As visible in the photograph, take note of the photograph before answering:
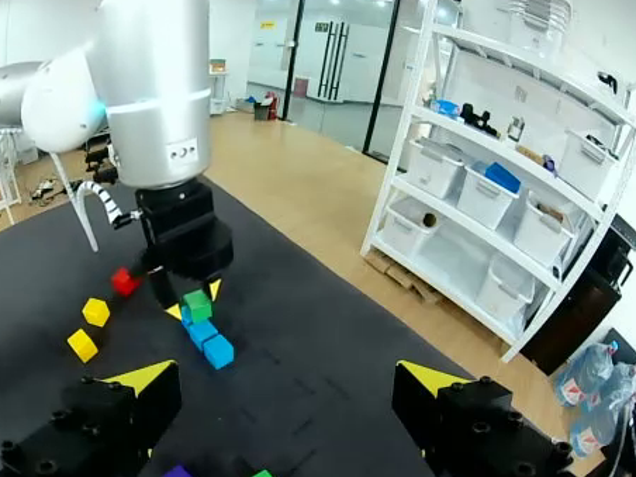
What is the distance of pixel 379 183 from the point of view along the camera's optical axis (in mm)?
2914

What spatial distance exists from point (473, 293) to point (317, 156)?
224.3 centimetres

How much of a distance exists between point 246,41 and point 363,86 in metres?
2.080

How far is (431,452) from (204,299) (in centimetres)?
36.6

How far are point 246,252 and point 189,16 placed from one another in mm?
449

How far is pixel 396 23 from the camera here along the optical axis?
2.579m

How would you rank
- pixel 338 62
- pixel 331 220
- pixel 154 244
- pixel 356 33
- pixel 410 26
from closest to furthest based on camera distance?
pixel 154 244 → pixel 331 220 → pixel 410 26 → pixel 356 33 → pixel 338 62

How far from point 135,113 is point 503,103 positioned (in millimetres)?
1857

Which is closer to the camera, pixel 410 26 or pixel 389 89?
pixel 410 26

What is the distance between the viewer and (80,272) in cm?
42.3

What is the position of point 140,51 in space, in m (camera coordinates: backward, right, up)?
(-0.159, -0.127, 0.144)

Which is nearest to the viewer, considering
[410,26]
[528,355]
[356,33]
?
[528,355]

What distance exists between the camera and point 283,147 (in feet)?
10.729

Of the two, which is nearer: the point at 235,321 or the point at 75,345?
the point at 75,345

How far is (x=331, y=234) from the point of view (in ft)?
6.658

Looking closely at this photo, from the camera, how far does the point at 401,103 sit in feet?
10.004

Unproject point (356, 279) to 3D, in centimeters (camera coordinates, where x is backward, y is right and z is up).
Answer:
(-170.1, 22.4, -23.3)

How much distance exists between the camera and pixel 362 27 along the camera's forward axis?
113.26 inches

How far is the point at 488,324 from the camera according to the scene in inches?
54.40

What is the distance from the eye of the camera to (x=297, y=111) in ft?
13.319

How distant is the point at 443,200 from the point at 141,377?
1.542 metres

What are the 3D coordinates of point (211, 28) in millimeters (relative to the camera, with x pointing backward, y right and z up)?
(-3249, -1415, 3018)
